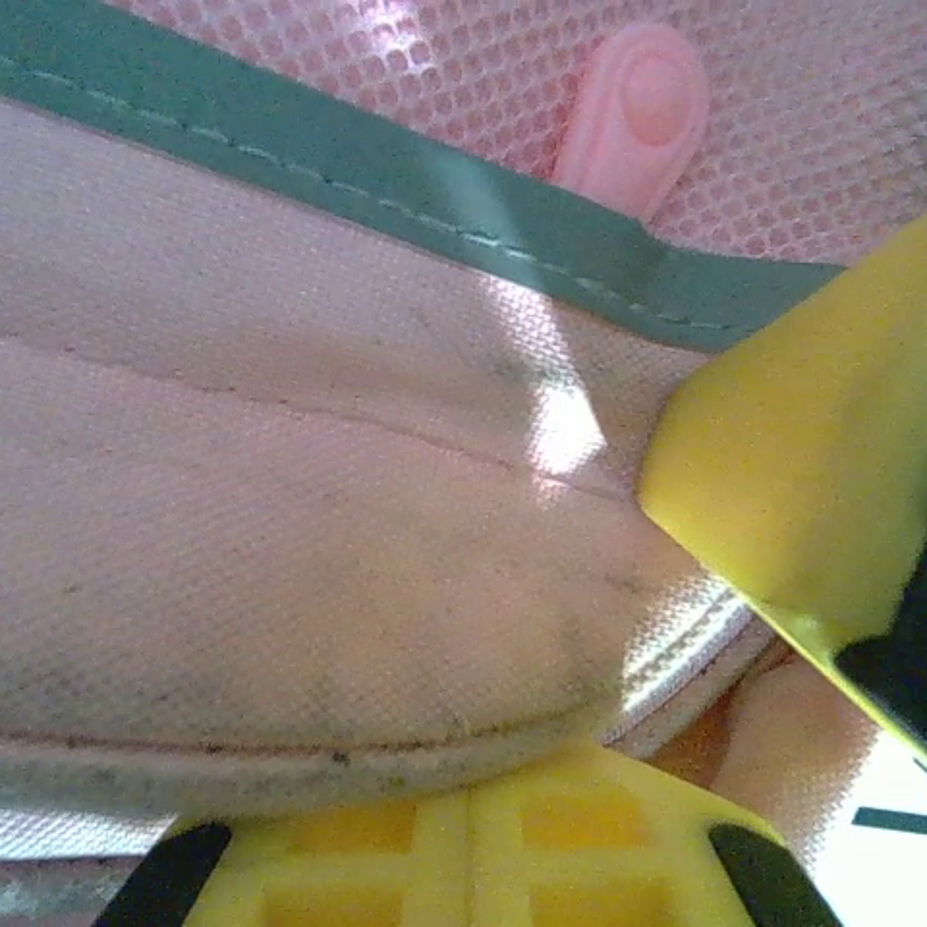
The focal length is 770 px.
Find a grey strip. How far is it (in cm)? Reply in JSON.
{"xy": [76, 58], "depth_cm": 7.7}
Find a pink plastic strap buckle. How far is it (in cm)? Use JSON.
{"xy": [638, 120], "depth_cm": 9.0}
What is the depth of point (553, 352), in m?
0.09
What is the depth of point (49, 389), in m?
0.07
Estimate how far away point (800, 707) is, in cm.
9.4
